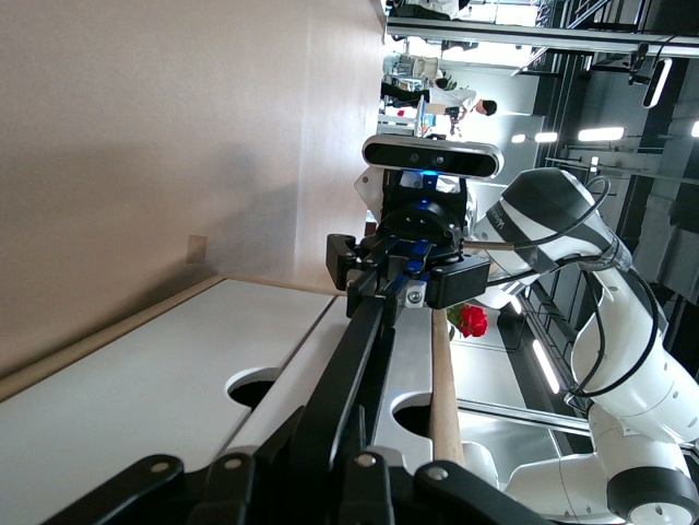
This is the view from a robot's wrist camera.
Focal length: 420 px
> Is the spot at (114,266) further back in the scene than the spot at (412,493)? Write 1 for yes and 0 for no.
1
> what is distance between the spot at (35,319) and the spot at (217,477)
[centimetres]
Estimated: 15.9cm.
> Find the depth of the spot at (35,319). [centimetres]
Its depth is about 20.4cm.
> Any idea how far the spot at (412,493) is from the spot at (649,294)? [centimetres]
About 52.4cm, straight-line.
